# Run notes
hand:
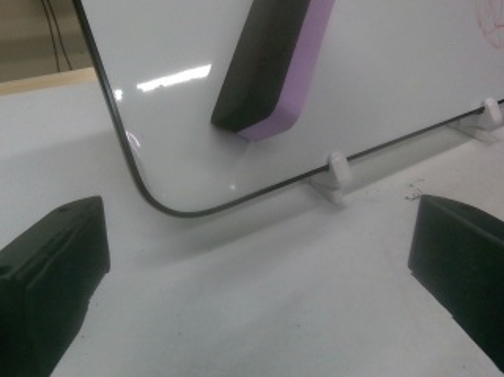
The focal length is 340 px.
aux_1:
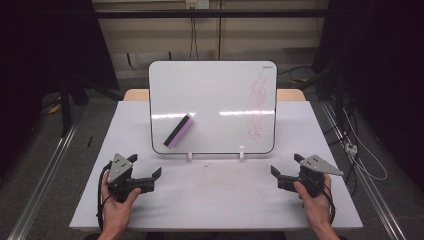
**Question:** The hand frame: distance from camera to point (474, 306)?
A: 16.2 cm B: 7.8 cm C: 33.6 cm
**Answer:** B

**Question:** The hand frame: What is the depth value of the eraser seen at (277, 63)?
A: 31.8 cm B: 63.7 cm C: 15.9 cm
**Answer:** C

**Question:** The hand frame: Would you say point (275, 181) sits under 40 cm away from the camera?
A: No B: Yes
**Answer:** B

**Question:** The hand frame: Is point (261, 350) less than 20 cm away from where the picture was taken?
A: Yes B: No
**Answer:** A

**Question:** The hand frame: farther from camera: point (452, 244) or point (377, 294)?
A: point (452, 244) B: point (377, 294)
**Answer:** B

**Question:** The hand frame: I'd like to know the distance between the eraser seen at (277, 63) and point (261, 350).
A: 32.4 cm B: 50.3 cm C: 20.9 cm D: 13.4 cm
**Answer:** D

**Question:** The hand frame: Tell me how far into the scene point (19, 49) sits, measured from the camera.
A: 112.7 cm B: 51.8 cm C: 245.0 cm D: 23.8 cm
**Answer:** A

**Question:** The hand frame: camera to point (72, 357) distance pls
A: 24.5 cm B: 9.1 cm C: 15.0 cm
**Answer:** C

